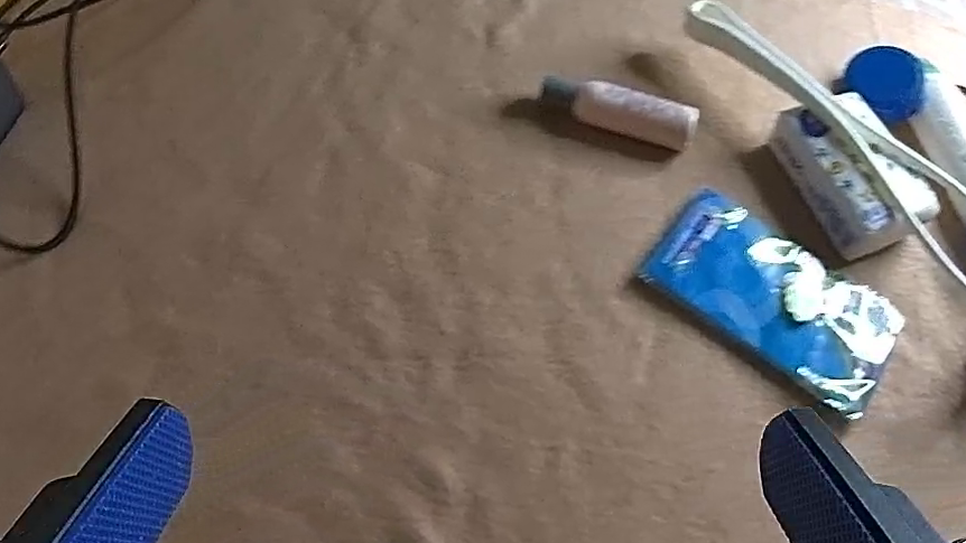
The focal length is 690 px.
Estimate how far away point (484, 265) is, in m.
0.27
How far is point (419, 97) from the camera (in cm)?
32.5
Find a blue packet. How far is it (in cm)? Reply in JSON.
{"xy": [765, 297], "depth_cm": 26.6}
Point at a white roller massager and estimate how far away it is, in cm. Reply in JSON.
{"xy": [866, 157], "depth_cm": 27.6}
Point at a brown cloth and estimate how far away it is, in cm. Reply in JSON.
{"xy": [306, 336], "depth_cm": 25.2}
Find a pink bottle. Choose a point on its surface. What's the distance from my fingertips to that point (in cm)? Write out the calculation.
Where the fingertips would meet: pixel (476, 381), depth ≈ 13.1 cm
Pink bottle: pixel (625, 111), depth ≈ 30.4 cm
Ahead = object depth − fingertip depth = 30.4 − 13.1 = 17.3 cm
Right of the fingertips ≈ 6.7 cm
Down from the fingertips ≈ -7.5 cm
Distance = √(ahead² + right² + down²) = √(17.3² + 6.7² + (-7.5)²) = 20.0 cm
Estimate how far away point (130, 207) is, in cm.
28.1
